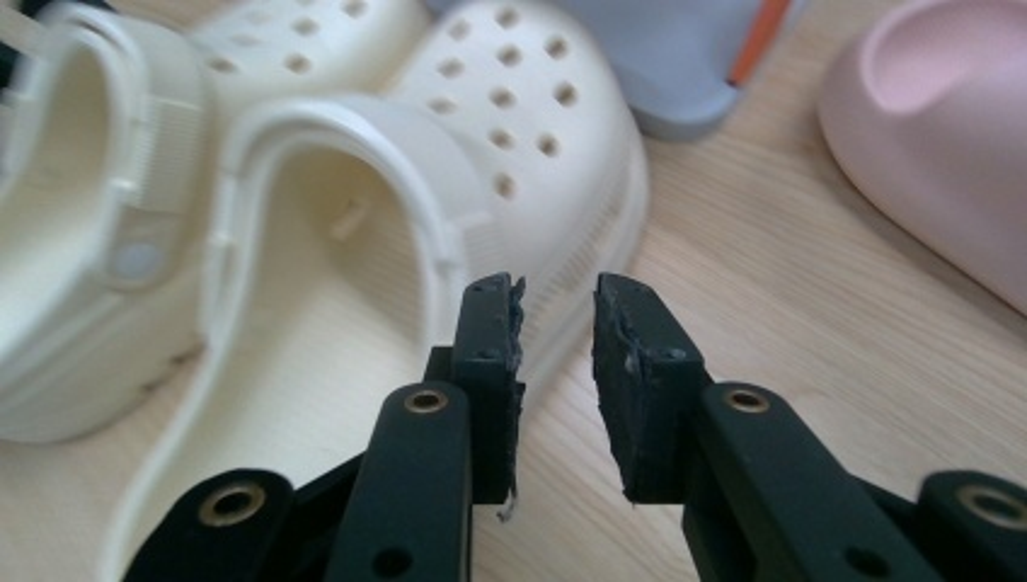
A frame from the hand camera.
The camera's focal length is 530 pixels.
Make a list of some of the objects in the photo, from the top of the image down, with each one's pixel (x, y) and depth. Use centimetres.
- pink shoe: [924, 112]; 17.8 cm
- white clog shoe: [350, 231]; 24.2 cm
- white clog shoe: [136, 301]; 19.5 cm

